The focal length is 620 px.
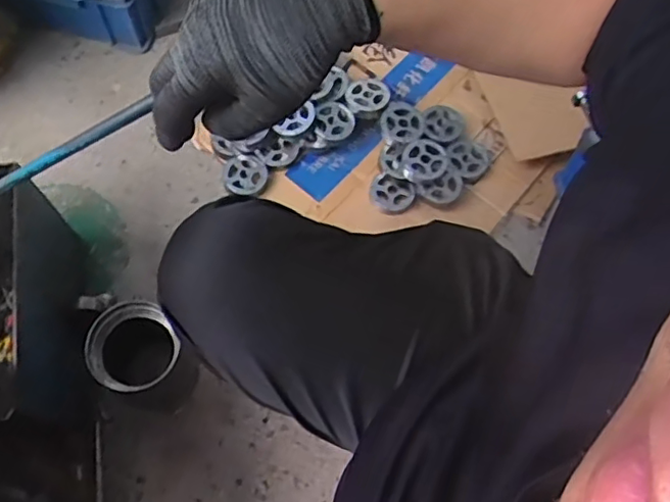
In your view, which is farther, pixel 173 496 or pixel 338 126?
pixel 338 126

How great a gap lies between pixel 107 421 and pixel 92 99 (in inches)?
24.77

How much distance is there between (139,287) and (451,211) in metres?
0.553

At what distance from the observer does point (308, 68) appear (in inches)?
14.87

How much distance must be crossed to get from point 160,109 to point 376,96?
0.752 m

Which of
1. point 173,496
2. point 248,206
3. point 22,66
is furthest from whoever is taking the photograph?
point 22,66

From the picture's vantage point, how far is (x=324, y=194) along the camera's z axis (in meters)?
1.145

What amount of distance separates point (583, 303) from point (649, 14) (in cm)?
19.8

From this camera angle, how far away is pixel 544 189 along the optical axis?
1.127 meters

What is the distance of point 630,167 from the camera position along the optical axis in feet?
1.049

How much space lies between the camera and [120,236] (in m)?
1.067

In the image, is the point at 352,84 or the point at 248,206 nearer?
the point at 248,206

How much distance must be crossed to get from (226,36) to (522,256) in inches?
33.75

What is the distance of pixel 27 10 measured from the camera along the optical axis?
1.184 metres

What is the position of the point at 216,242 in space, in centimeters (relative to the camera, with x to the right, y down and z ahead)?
(-9.4, -0.7, 48.8)

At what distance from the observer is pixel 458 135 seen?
114.3cm

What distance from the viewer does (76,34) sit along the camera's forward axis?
3.919 ft

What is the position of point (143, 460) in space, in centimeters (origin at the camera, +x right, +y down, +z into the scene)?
(-28.3, 31.1, 91.2)

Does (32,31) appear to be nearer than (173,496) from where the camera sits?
No

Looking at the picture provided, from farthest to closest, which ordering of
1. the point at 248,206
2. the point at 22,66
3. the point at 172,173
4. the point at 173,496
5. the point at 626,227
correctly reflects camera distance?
the point at 22,66 > the point at 172,173 > the point at 173,496 > the point at 248,206 > the point at 626,227

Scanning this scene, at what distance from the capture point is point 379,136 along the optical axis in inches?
44.55

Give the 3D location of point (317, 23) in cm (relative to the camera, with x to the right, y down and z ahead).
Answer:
(-1.1, -13.4, 36.5)

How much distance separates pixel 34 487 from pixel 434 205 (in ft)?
2.473
